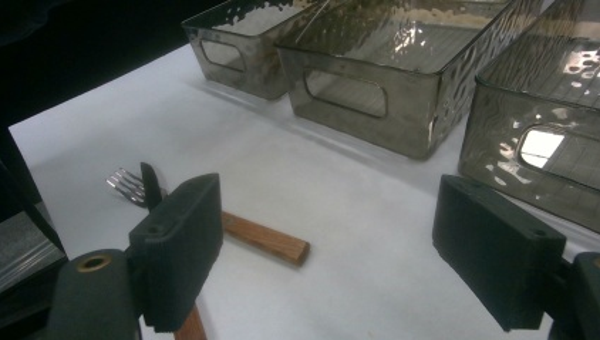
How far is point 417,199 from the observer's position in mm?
222

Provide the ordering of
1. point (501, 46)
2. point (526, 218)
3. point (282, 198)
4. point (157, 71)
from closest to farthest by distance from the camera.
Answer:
point (526, 218), point (282, 198), point (501, 46), point (157, 71)

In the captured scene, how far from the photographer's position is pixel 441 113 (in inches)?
8.86

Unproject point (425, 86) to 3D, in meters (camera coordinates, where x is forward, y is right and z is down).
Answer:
(0.201, 0.082, -0.055)

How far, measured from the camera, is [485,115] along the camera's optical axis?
0.18 meters

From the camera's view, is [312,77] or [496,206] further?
[312,77]

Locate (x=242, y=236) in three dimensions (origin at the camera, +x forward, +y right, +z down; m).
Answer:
(0.215, -0.040, 0.047)

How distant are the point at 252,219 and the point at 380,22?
303 mm

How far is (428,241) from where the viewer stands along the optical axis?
19.7cm

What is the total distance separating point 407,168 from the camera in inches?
9.64

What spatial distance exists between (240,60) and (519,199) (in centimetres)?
29.0

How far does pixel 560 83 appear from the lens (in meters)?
0.28

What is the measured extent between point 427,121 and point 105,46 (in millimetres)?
932

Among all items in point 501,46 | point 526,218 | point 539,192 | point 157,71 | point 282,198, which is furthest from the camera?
point 157,71

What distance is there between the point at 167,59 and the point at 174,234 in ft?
1.74

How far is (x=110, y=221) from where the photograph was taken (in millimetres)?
265

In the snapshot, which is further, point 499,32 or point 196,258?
point 499,32

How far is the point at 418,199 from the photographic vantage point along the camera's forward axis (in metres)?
0.22

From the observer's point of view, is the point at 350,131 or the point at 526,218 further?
the point at 350,131

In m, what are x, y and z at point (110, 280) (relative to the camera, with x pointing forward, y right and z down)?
(0.057, -0.035, 0.021)

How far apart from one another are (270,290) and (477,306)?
0.383 ft

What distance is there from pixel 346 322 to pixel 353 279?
0.03 meters

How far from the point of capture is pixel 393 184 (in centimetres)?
23.6
